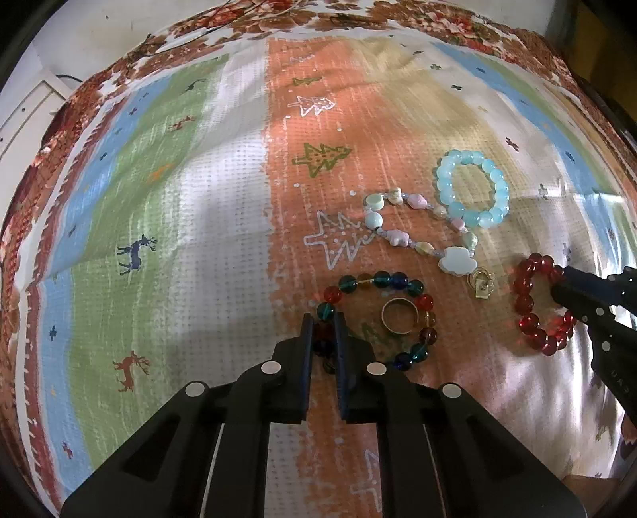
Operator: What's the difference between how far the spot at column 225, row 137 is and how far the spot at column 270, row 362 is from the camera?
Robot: 98 mm
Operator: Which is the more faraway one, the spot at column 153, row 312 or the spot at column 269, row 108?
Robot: The spot at column 269, row 108
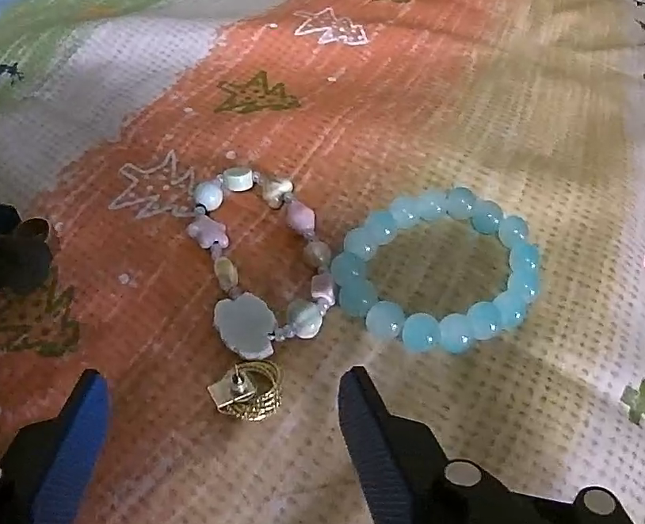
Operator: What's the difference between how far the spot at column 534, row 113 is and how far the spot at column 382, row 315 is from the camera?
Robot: 67 mm
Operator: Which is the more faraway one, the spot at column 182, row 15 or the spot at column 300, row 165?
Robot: The spot at column 182, row 15
